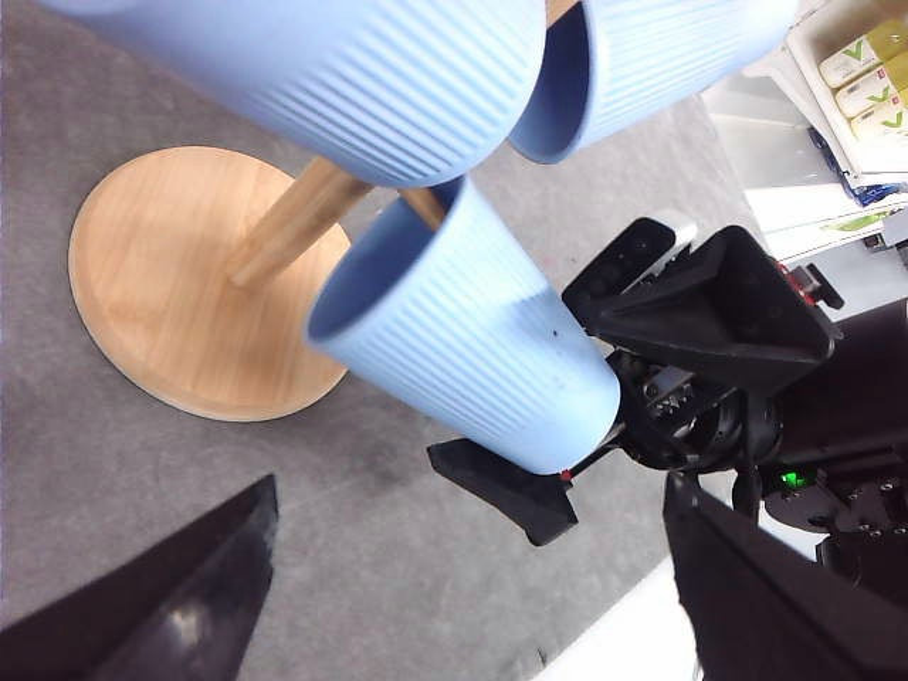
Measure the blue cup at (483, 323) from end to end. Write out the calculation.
Real size ≈ 12.0 cm
Edges: (357, 241), (616, 410)
Apparent size = √((616 − 357)² + (410 − 241)²) = 309 px
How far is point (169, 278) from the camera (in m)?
0.31
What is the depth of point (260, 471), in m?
0.32
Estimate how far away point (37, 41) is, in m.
0.32
